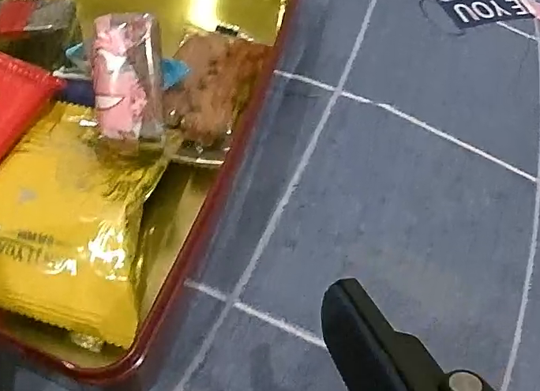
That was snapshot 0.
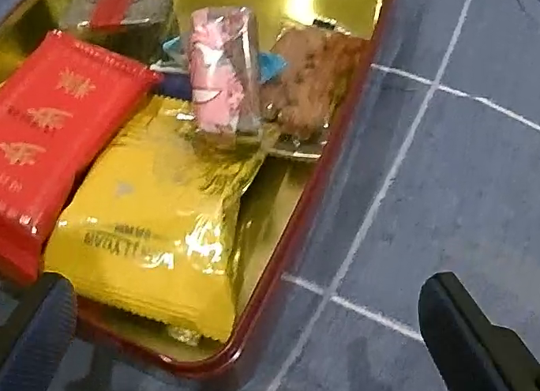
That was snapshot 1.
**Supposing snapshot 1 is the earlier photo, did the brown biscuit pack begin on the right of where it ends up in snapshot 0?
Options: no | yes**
yes

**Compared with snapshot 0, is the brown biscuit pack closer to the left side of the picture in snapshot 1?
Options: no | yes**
no

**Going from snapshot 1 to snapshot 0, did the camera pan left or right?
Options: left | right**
right

